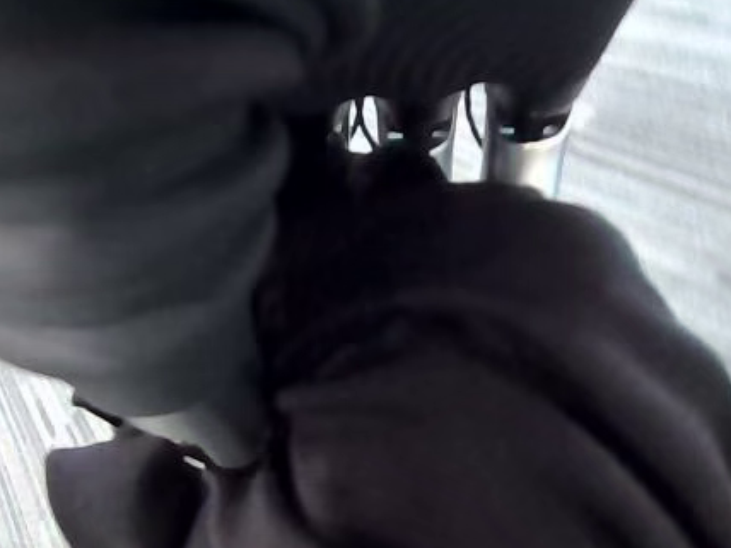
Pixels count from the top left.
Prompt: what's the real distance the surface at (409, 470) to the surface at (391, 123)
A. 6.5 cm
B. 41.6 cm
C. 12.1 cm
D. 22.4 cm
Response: A. 6.5 cm

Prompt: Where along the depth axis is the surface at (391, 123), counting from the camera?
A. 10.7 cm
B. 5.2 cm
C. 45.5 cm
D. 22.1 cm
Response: A. 10.7 cm

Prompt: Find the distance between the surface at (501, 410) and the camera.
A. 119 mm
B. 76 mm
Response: B. 76 mm

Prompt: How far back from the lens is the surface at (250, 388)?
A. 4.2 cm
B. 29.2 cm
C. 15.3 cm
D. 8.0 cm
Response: D. 8.0 cm

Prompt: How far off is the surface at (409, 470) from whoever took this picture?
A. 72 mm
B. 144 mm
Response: A. 72 mm

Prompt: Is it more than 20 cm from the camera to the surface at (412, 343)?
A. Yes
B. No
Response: B. No

